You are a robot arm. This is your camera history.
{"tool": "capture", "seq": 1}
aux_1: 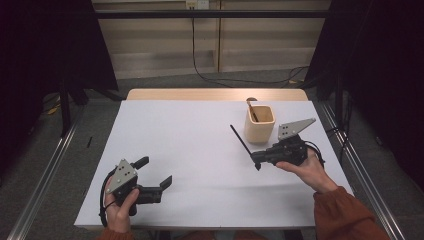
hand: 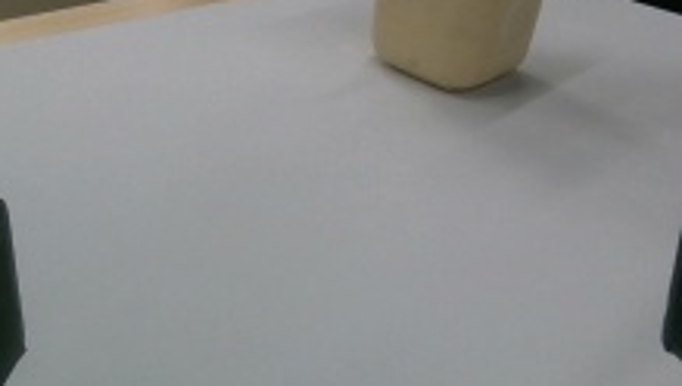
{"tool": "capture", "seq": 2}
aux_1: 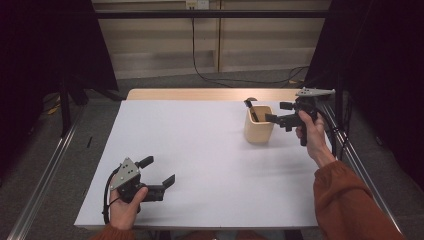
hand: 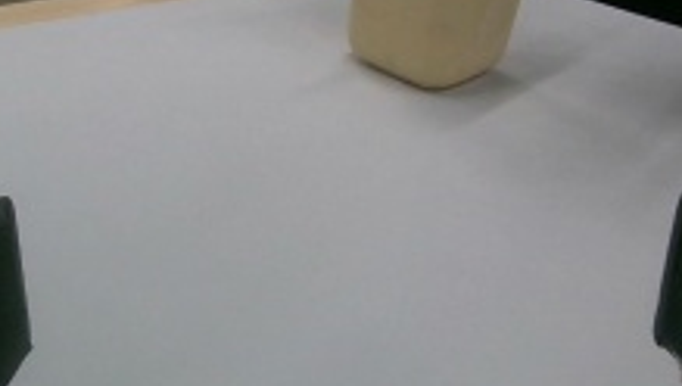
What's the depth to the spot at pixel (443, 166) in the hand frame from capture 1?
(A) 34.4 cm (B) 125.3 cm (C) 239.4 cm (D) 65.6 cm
(A) 34.4 cm
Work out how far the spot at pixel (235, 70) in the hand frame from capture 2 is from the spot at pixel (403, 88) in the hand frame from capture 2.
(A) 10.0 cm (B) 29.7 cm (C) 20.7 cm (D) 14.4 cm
(A) 10.0 cm
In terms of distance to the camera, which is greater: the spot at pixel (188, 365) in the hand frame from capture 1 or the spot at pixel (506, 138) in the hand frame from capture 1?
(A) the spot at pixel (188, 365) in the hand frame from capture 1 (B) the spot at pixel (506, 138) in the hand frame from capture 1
(B) the spot at pixel (506, 138) in the hand frame from capture 1
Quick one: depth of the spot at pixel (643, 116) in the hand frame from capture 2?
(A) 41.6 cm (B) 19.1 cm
(A) 41.6 cm
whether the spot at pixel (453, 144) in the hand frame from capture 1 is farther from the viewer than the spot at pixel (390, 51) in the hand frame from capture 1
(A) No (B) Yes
(A) No
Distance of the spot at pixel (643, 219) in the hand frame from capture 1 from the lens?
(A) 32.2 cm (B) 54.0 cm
(A) 32.2 cm
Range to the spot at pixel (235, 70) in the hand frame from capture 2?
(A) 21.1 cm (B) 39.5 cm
(B) 39.5 cm
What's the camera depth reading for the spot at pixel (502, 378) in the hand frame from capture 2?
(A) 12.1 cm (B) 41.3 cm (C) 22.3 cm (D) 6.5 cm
(C) 22.3 cm
